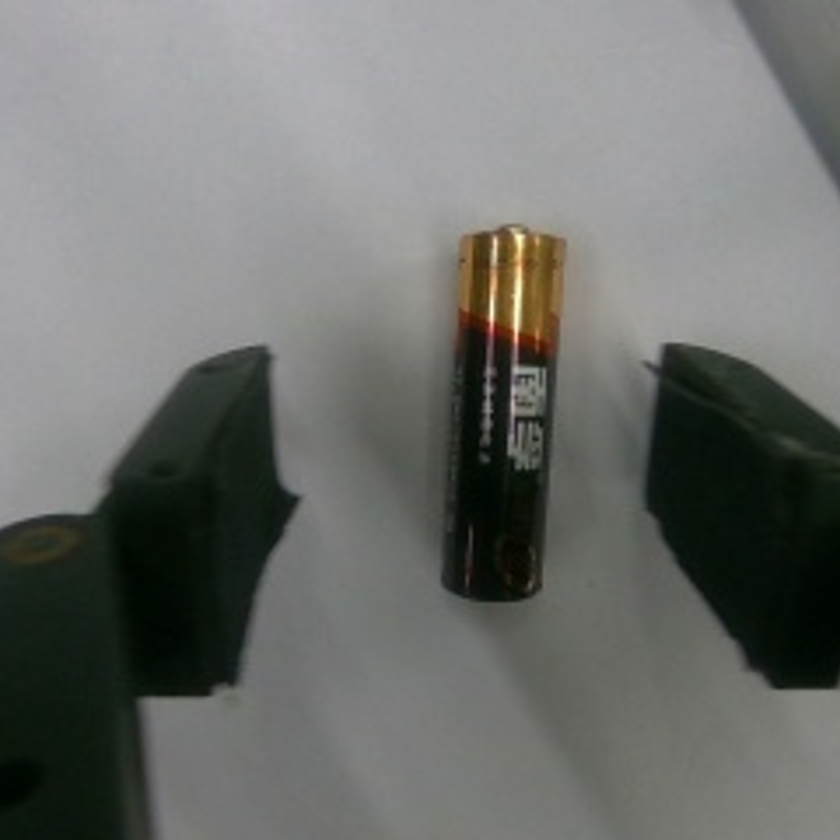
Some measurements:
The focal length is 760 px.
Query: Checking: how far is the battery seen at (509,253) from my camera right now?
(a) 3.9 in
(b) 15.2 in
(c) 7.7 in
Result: a
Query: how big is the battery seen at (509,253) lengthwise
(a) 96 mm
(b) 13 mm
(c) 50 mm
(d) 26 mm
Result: c
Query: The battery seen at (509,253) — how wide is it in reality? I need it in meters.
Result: 0.013 m.
